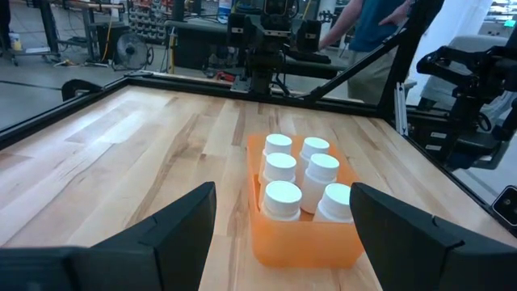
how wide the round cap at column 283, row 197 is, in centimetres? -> 3.3 cm
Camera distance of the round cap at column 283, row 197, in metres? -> 0.247 m
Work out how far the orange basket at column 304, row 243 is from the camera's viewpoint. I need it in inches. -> 10.1 in
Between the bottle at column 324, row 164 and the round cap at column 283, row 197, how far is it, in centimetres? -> 9.4 cm
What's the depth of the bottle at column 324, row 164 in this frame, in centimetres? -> 31.8 cm
